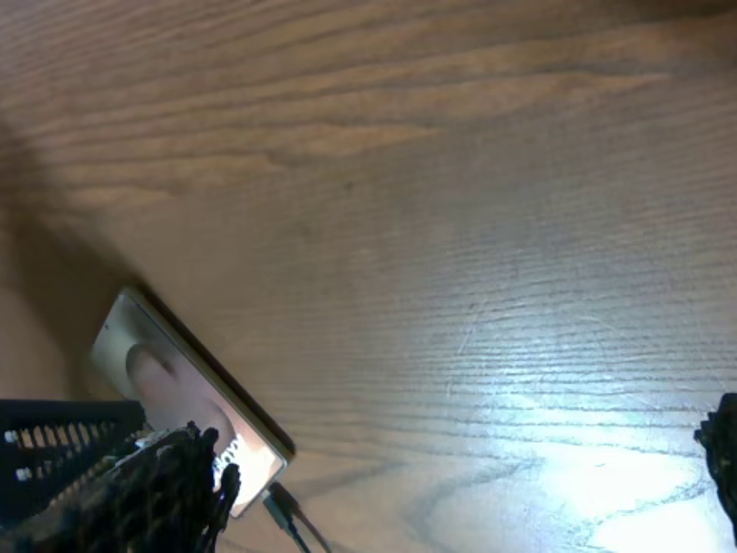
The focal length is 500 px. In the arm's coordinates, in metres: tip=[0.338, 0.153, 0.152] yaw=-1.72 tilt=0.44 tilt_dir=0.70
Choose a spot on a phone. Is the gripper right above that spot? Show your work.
Phone: at (151, 360)
Where the gripper would land: (553, 301)
Gap right in the image: about -0.262 m
Gap up in the image: about -0.057 m
Image right, in the arm's axes = (cos(yaw), sin(yaw)) = (cos(-1.72), sin(-1.72)) = (-0.149, -0.989)
Image up, in the arm's axes = (-sin(yaw), cos(yaw)) = (0.989, -0.149)
Move = gap right * image right + gap up * image up = -0.262 * (-0.149, -0.989) + (-0.057) * (0.989, -0.149) = (-0.017, 0.268) m
Goal = tip + move = (0.338, 0.153) + (-0.017, 0.268) = (0.321, 0.421) m
Distance to move = sqrt((-0.017)^2 + 0.268^2) = 0.269 m
Lined up (within 0.02 m)? 0.269 >= 0.02, so no
